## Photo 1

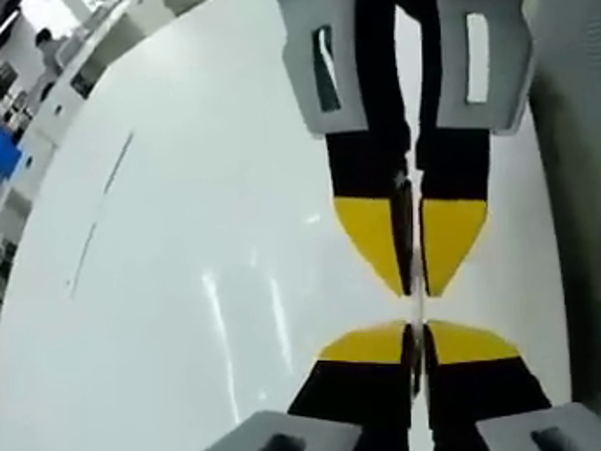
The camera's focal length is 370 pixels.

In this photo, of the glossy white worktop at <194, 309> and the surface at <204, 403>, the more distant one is the glossy white worktop at <194, 309>.
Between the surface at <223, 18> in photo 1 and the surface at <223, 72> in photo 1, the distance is 237 millimetres.
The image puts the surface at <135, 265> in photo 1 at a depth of 393 millimetres.
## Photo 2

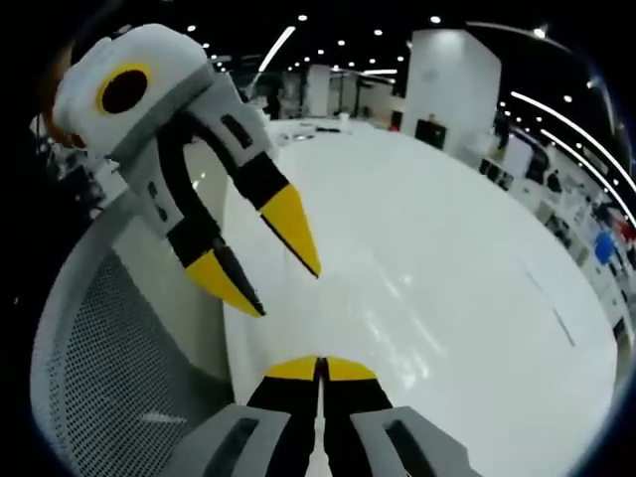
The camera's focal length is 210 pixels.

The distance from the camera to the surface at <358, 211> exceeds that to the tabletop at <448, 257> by 80 millimetres.
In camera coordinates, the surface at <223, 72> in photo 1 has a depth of 490 millimetres.
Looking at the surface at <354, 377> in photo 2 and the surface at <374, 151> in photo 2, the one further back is the surface at <374, 151> in photo 2.
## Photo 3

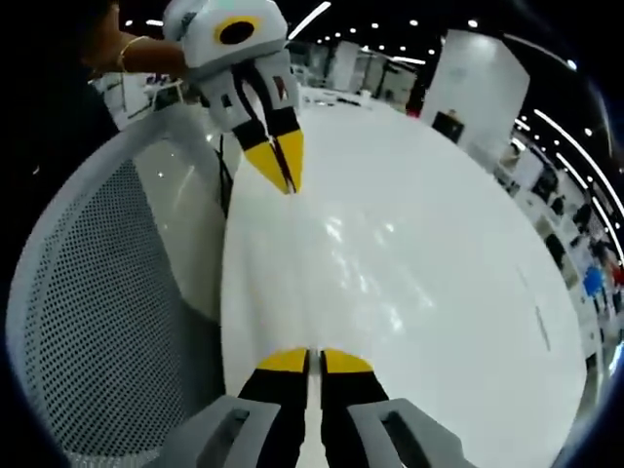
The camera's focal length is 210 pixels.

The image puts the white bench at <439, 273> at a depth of 249 millimetres.
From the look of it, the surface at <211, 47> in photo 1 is 574 millimetres from the camera.
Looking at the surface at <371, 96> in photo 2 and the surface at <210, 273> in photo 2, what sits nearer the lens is the surface at <210, 273> in photo 2.
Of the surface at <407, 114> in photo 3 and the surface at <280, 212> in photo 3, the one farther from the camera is the surface at <407, 114> in photo 3.
